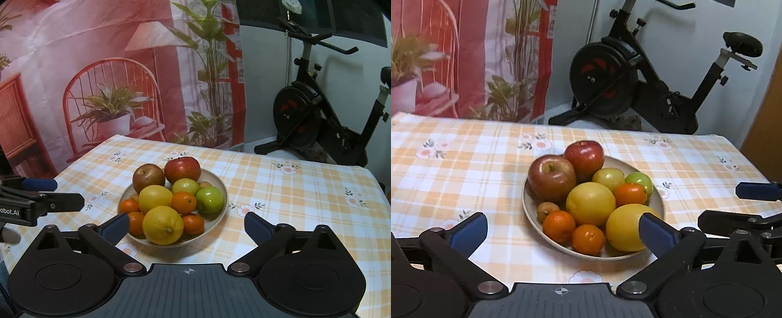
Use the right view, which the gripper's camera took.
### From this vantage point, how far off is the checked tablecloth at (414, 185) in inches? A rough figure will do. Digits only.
12

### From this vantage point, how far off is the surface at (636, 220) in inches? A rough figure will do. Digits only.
10

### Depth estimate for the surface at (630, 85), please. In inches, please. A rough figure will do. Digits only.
52

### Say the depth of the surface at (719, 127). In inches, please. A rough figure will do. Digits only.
53

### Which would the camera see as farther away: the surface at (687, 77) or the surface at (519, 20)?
surface at (687, 77)

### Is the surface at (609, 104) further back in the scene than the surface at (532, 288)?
Yes

